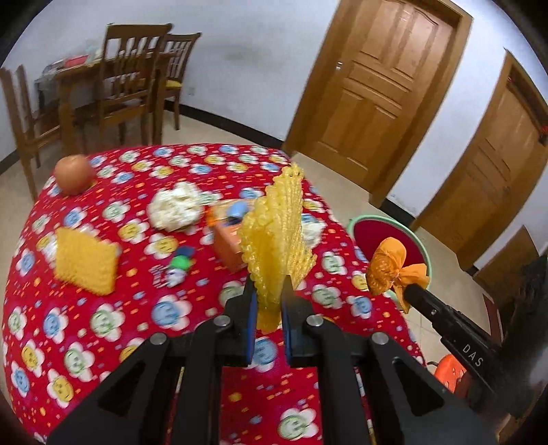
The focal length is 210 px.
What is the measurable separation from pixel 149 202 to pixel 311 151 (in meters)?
1.811

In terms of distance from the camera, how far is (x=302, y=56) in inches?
47.52

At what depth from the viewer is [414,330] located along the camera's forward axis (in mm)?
886

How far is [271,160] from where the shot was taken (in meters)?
0.455

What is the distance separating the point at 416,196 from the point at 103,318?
6.301 ft

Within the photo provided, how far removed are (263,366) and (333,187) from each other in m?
1.647

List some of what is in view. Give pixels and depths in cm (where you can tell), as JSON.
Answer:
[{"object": "red tablecloth", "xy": [103, 325], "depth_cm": 14.1}, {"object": "orange box", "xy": [228, 248], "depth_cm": 21.6}, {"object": "paper wad", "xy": [175, 209], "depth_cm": 22.8}, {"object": "yellow foam net", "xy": [274, 233]}]

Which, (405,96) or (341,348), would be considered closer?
(341,348)

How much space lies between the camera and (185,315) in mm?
183

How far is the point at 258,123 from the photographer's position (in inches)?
67.10

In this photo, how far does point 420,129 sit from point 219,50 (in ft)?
5.950

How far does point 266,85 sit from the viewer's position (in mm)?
1463

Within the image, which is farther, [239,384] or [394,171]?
[394,171]

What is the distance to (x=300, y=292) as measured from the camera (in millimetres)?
242

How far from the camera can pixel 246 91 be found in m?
1.557

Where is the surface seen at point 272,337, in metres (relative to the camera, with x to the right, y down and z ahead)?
(0.001, 0.112, 0.193)

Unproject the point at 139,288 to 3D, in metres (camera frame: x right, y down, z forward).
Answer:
(-0.140, 0.065, 0.186)

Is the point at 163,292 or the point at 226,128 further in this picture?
the point at 226,128
